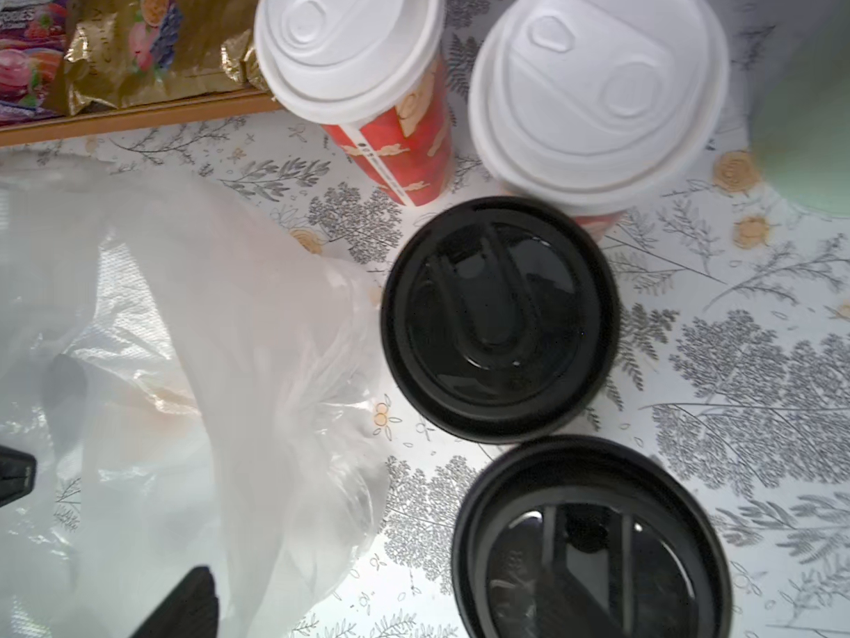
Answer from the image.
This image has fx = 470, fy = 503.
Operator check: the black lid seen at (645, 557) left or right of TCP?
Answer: right
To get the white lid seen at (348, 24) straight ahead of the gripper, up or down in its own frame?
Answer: up
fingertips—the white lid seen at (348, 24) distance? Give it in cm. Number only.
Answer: 20.1
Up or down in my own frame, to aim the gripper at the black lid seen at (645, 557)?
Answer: down
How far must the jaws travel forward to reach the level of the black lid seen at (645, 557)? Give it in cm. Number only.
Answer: 3.9
